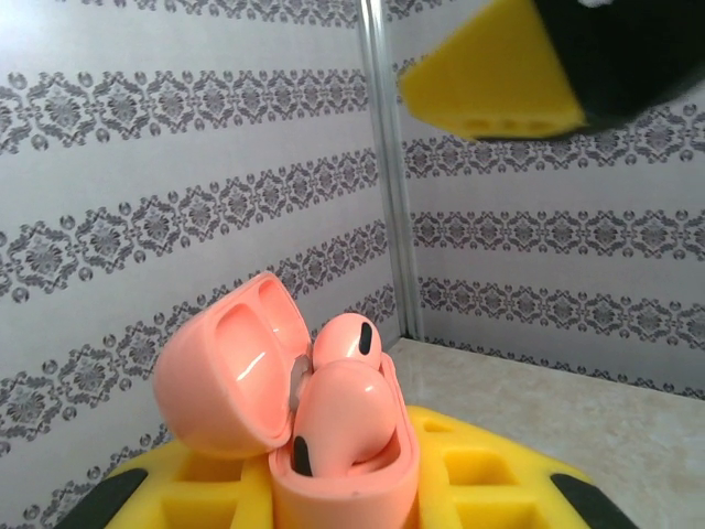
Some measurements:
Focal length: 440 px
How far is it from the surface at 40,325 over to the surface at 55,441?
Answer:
Around 12.3 centimeters
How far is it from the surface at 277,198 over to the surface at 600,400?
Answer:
Around 53.8 centimeters
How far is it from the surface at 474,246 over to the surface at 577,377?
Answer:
Around 26.9 centimeters
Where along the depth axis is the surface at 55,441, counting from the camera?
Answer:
Around 44.1 centimeters
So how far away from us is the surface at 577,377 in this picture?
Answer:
Around 65.3 centimeters
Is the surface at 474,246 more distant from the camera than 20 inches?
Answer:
Yes
